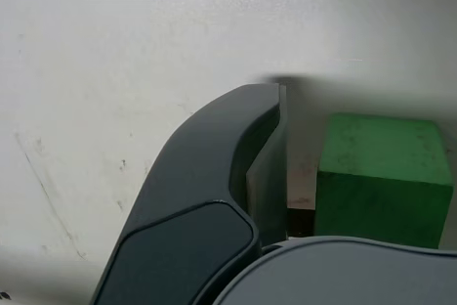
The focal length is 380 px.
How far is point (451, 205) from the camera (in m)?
0.155
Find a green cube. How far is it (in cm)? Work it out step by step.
Location: (385, 184)
Opposite edges: (319, 171), (452, 187)
Size in the image = √((452 - 319)² + (187 - 171)²) = 134 px
Actual size ≈ 3.8 cm
Depth = focal length × actual size / size in the image = 380 × 3.8 / 134 = 10.8 cm
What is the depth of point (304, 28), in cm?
13.1
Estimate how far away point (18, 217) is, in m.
0.228
